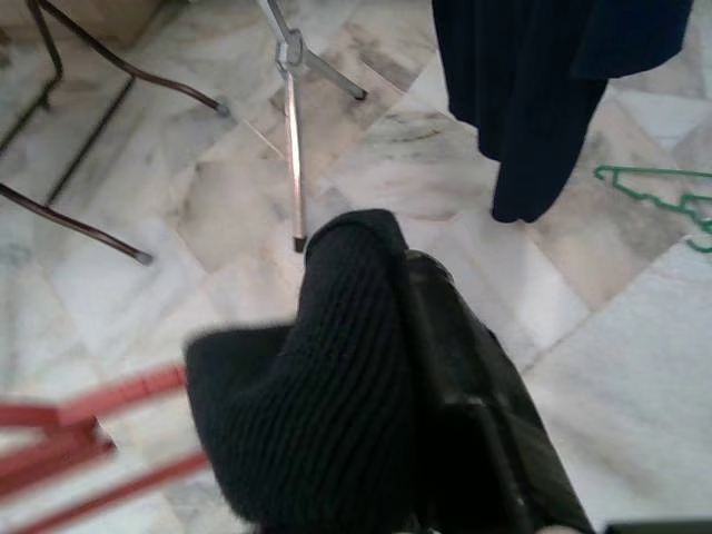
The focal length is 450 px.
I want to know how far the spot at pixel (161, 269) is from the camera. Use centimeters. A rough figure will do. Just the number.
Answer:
99
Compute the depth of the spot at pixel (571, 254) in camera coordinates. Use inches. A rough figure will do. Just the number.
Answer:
33
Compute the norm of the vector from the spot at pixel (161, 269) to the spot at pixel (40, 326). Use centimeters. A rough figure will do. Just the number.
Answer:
29
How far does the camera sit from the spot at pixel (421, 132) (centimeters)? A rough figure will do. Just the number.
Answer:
105
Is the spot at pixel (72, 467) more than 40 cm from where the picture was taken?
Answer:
No
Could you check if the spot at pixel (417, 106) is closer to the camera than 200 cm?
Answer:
Yes
